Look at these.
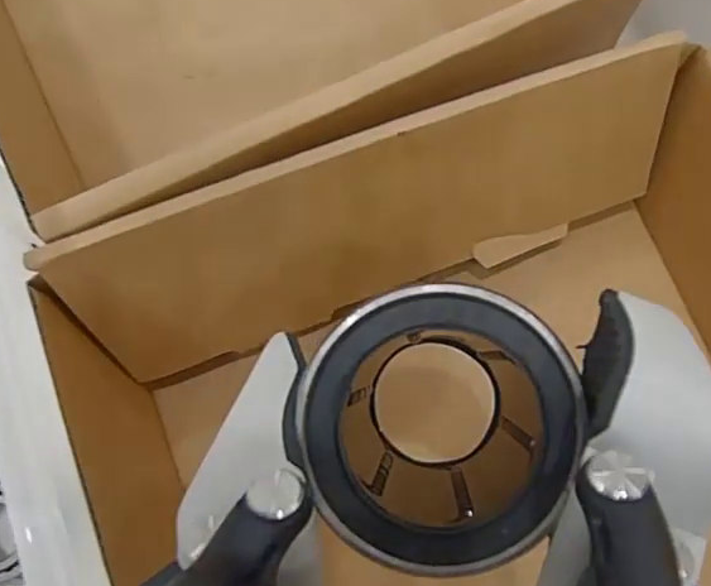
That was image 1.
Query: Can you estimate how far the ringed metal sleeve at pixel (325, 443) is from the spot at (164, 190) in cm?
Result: 10.0 cm
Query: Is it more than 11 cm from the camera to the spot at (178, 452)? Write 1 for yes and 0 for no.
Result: 1
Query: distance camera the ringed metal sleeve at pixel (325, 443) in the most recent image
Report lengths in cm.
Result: 10.7 cm
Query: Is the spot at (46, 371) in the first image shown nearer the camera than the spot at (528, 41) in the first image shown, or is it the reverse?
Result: The spot at (46, 371) in the first image shown
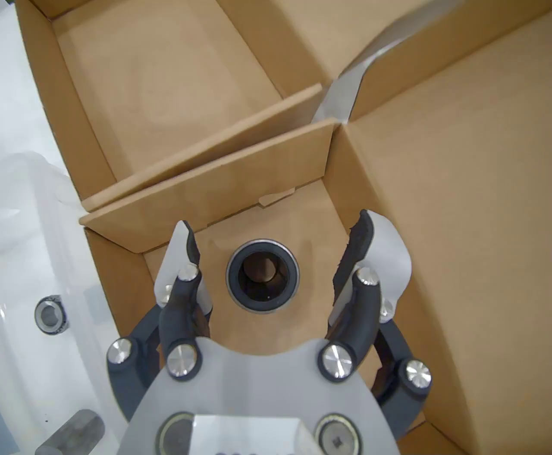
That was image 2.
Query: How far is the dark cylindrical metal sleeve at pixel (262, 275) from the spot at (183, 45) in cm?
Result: 27.2 cm
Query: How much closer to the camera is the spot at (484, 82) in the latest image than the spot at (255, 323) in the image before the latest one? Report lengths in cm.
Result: 10.6 cm
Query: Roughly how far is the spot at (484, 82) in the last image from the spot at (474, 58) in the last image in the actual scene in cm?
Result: 1.6 cm
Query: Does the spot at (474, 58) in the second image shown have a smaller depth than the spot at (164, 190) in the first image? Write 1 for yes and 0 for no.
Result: 1
